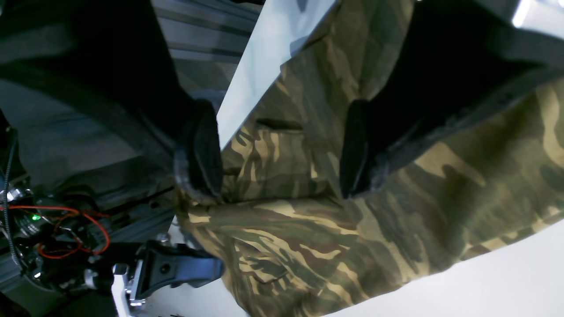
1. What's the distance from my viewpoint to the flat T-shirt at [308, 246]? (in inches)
About 9.2 inches from the camera.
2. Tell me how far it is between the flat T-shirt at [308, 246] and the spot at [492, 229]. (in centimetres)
About 14.3 centimetres apart.
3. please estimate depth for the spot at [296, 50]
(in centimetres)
Somewhere near 20.0 centimetres.
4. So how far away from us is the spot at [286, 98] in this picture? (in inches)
Estimated at 8.2 inches.
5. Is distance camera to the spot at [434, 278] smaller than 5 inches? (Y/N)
N
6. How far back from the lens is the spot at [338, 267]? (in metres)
Roughly 0.224 metres from the viewpoint.
